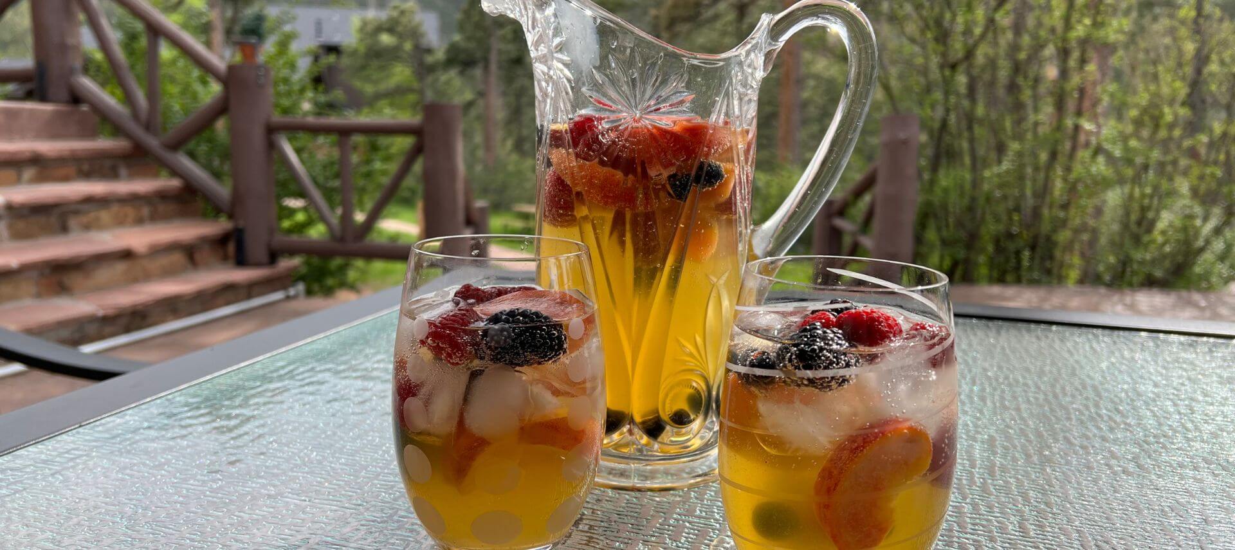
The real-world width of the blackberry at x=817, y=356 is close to 2.2 cm.
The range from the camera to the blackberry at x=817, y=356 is 46.4 cm.
